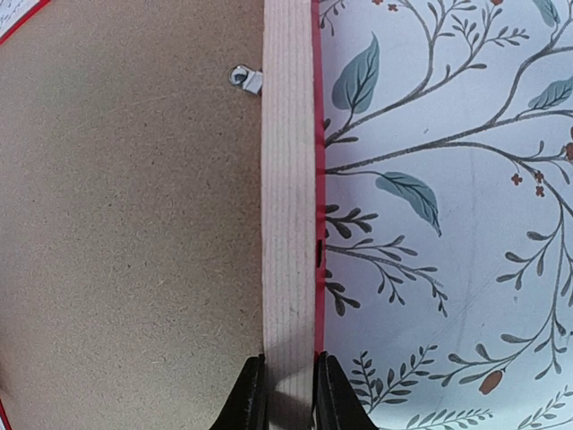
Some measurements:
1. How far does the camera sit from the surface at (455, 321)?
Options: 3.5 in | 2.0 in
3.5 in
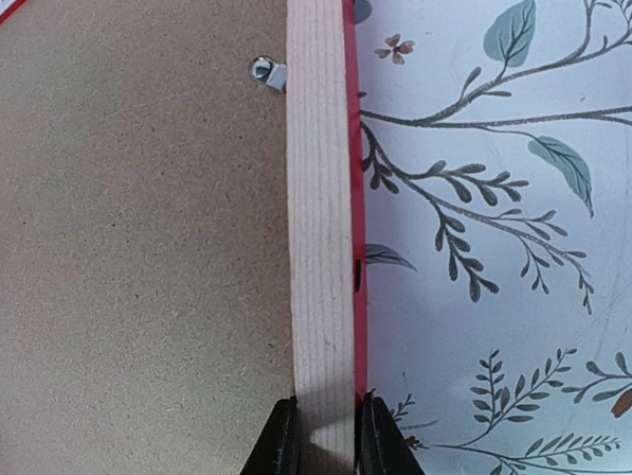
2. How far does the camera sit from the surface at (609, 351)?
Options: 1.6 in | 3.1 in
3.1 in
